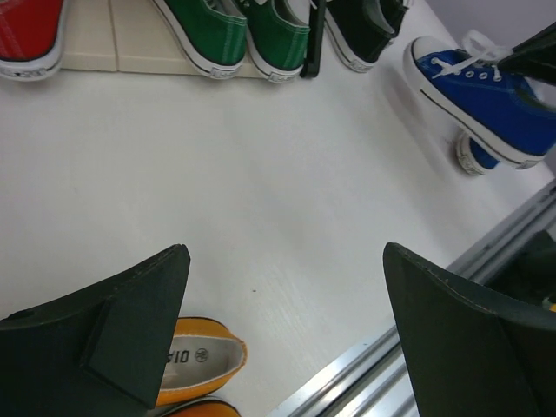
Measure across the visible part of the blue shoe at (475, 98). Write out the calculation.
True size ≈ 24.2 cm
Endpoints: (417, 38), (537, 161)
Size in the image = √((537 − 417)² + (161 − 38)²) = 172 px
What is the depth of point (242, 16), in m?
0.345
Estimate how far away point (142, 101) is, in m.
0.382
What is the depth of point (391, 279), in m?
0.138
